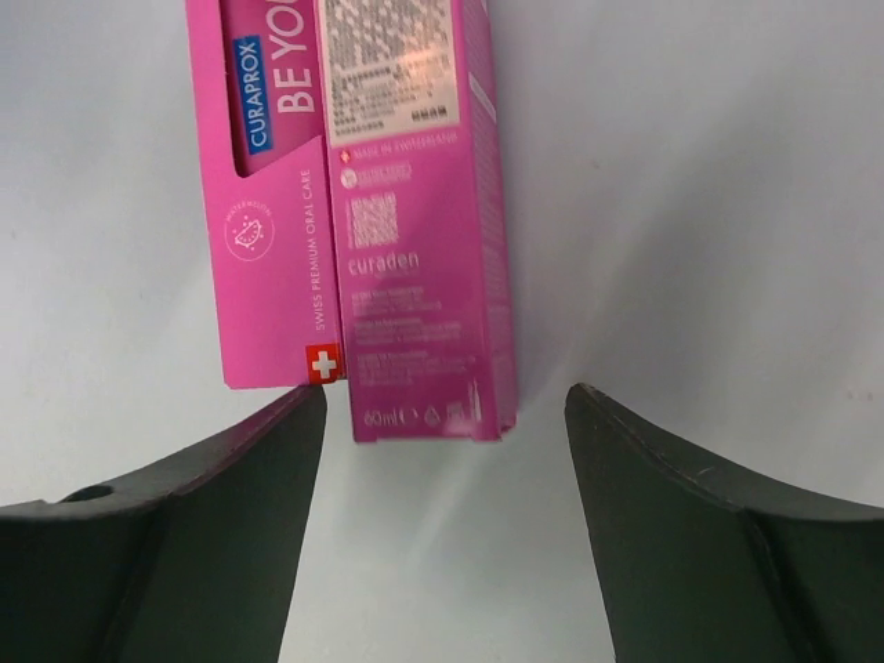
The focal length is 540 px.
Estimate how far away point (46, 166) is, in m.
0.199
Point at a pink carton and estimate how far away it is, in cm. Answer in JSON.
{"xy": [409, 93], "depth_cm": 12.6}
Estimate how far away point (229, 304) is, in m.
0.143
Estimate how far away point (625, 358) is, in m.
0.148
